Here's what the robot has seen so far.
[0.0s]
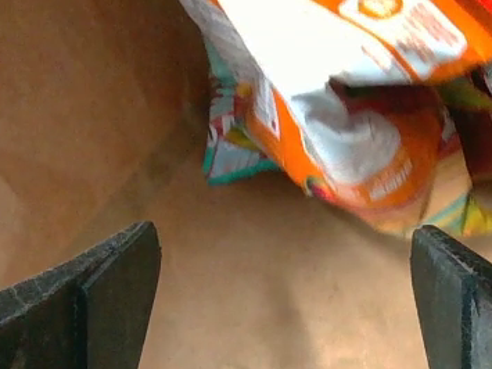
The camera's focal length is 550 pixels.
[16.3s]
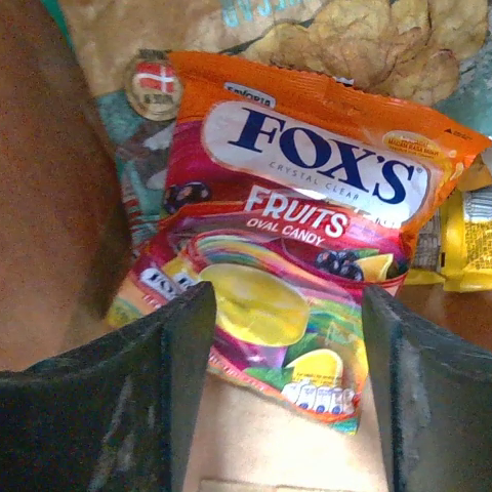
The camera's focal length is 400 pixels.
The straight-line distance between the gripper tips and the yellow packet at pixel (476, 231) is 138 mm.
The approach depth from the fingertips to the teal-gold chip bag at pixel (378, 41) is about 105 mm.
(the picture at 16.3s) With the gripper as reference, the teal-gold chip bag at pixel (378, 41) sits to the right.
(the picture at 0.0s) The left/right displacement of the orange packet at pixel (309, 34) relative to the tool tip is 4 mm right.
